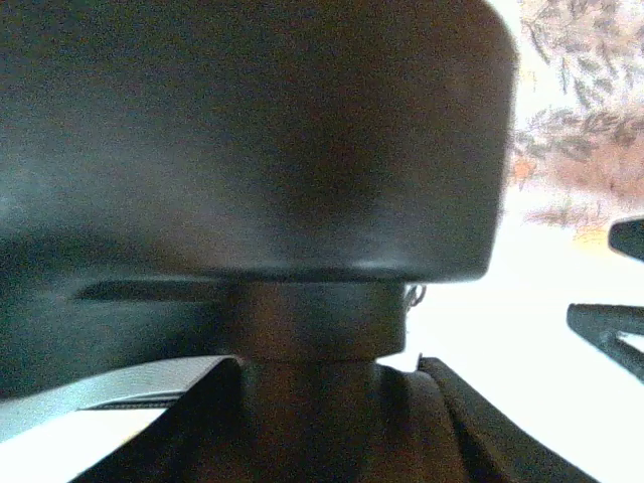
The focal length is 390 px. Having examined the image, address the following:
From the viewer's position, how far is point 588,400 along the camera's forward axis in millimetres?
255

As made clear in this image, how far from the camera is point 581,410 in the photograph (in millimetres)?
255

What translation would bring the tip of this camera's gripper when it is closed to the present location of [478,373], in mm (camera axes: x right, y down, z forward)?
(100, 54, 160)

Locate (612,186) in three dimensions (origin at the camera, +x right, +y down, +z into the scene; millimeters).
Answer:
(197, -37, 264)

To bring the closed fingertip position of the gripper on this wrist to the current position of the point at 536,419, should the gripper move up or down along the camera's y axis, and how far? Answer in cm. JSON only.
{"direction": "down", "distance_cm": 8.4}

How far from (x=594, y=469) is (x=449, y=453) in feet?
0.89

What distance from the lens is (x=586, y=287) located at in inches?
10.24

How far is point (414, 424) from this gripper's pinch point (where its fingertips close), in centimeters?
3.3

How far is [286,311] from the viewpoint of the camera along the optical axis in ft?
0.21

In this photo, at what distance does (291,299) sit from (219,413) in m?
0.03

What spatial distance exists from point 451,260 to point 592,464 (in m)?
0.29

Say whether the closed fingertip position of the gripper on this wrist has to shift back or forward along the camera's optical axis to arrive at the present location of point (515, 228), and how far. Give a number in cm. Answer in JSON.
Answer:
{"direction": "forward", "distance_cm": 16.6}

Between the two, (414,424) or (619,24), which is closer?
(414,424)

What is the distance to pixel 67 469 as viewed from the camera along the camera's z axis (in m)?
0.25

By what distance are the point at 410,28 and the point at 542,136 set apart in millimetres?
258

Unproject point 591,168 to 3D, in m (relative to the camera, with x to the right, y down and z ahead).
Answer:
(0.183, -0.049, 0.264)

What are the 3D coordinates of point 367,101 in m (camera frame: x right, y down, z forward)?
(0.006, -0.019, 0.053)

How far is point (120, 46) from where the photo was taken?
0.05m

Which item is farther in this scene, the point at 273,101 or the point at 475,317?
the point at 475,317

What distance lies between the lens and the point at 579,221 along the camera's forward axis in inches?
10.33

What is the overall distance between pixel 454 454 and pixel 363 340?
23 mm

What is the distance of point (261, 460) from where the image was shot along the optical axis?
0.07 meters

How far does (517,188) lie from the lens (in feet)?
0.86

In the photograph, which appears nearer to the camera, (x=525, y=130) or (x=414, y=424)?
(x=414, y=424)
